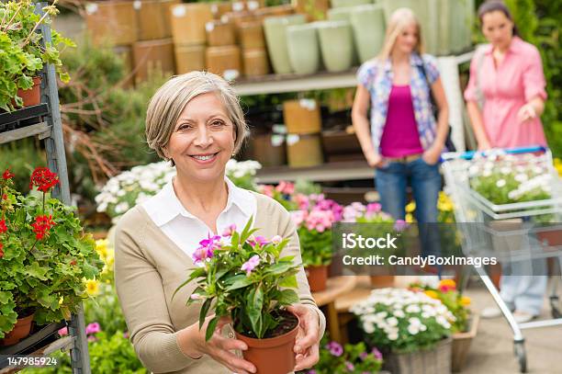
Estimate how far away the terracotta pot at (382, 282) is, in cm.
449.6
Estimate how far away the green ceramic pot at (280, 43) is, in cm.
615.2
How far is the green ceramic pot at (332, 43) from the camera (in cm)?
600.4
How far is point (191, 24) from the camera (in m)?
6.215
